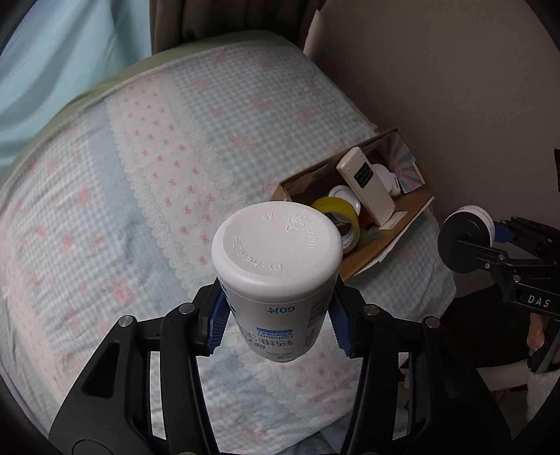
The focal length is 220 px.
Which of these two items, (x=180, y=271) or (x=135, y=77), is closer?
(x=180, y=271)

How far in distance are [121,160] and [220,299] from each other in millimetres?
425

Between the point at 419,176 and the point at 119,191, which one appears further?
the point at 419,176

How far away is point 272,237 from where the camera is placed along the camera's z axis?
7.8 cm

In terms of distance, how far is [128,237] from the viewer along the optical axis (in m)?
0.32

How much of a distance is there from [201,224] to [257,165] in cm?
15.4

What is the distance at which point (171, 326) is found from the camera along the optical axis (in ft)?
0.20

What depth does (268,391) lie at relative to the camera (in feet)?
1.00

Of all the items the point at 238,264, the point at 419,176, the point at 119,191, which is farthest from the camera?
the point at 419,176

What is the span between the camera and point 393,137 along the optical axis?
0.42m

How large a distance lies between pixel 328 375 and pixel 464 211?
1.287 ft

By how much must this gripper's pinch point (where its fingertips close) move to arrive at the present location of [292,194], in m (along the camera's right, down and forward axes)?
(0.022, -0.071, 0.260)

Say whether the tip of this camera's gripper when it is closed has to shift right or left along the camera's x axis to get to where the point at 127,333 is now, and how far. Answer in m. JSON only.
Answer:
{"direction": "left", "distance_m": 0.054}

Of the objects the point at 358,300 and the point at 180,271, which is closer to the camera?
the point at 358,300

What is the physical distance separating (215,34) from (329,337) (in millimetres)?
909

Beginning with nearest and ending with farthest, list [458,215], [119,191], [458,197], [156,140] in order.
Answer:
[458,215]
[119,191]
[156,140]
[458,197]

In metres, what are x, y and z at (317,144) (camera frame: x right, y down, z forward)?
(0.083, -0.156, 0.458)

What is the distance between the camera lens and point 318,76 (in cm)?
51.9

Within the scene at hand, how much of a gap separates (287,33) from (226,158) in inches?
24.78

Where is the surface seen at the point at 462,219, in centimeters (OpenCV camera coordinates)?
(14.6, 0.4, 12.6)

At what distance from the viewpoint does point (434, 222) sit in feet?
1.66

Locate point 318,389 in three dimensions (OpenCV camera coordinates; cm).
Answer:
(7.7, 35.2, 32.4)

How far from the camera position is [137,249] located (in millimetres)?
323

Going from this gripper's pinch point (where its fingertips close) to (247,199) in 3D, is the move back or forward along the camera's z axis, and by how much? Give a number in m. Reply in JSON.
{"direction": "forward", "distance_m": 0.262}

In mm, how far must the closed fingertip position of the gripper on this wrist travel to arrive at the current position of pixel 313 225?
58

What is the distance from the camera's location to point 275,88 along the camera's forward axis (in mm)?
472

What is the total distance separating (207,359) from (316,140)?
0.50 metres
